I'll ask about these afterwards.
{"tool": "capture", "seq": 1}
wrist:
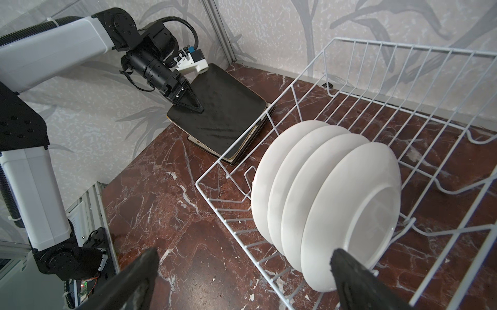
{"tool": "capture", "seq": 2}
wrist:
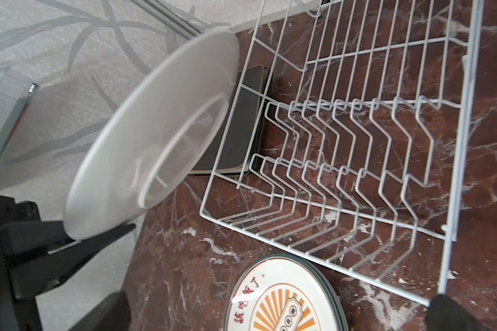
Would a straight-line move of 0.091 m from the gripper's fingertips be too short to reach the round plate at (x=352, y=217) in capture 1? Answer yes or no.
Yes.
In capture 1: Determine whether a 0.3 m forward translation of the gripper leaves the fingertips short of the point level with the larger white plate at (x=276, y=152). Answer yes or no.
No.
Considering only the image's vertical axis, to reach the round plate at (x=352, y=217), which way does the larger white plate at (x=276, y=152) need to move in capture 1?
Down.
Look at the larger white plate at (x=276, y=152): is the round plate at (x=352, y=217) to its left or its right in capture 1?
Right.
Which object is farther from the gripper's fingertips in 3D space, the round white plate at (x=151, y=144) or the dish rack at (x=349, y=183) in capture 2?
The dish rack.
